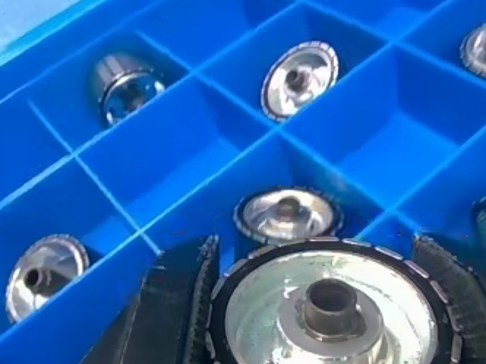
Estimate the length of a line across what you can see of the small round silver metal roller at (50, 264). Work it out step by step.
Actual size ≈ 2.8 cm
Edges: (6, 300), (78, 242)
Size in pixels = √((78 − 6)² + (300 − 242)²) = 92 px
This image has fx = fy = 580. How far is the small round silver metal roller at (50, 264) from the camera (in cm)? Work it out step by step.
Distance = focal length × actual size / size in pixels = 580 × 2.8 / 92 = 17.7 cm
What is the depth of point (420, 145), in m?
0.213
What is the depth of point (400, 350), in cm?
7.7
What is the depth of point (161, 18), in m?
0.247
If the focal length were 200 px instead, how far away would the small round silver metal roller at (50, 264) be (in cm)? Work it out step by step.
Distance = focal length × actual size / size in pixels = 200 × 2.8 / 92 = 6.1 cm
